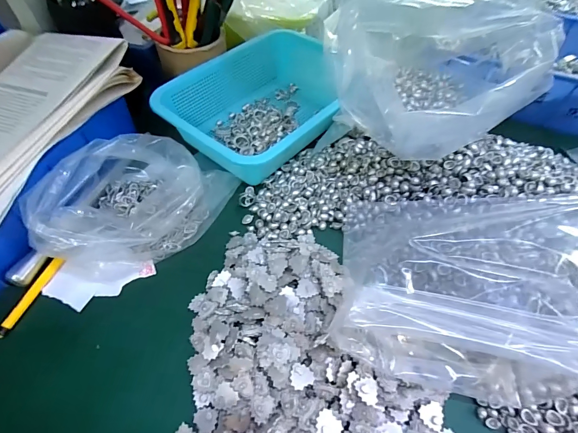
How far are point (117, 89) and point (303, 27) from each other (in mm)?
308

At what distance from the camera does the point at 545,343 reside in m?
0.219

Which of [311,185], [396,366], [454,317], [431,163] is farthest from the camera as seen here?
[311,185]

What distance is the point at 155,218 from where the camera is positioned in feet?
1.171

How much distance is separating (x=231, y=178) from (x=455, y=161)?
0.261 m

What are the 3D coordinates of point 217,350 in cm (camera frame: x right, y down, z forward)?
(-6.1, 11.5, 28.6)

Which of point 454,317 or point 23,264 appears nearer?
point 454,317

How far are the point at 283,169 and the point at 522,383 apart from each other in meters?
0.320

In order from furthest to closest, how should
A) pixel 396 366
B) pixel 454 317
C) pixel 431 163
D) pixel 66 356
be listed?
1. pixel 431 163
2. pixel 66 356
3. pixel 396 366
4. pixel 454 317

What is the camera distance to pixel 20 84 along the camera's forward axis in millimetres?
339

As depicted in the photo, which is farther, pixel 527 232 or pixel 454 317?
pixel 527 232

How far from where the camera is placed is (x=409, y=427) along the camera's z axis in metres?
0.259

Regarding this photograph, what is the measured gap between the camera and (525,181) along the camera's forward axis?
1.125 ft

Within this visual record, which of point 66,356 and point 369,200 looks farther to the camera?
point 369,200

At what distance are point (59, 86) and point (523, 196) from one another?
47.4cm

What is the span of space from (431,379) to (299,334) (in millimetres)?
118

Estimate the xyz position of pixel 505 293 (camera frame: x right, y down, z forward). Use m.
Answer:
(0.198, 0.070, 0.305)

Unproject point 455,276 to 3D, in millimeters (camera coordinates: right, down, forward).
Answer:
(157, 57, 316)

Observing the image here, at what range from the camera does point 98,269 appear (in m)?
0.333

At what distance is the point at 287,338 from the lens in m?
0.283

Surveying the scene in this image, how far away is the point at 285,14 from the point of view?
20.58 inches

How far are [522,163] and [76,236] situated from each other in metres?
0.455

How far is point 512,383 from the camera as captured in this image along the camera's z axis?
10.89 inches
